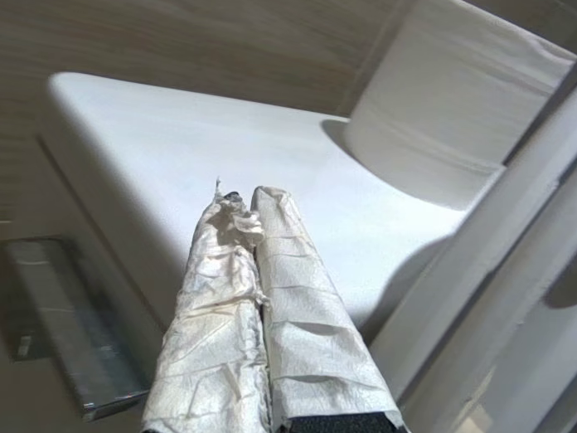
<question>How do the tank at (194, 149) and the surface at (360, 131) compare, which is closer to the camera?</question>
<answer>The tank at (194, 149) is nearer the lens.</answer>
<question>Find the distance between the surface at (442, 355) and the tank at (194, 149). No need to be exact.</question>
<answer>Approximately 15 cm.</answer>
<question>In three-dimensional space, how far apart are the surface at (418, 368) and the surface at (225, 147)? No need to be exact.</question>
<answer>They're about 15 cm apart.</answer>
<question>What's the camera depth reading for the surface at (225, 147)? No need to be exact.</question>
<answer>Looks like 29 cm.</answer>
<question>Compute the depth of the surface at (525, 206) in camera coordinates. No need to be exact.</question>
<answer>Around 18 cm.</answer>
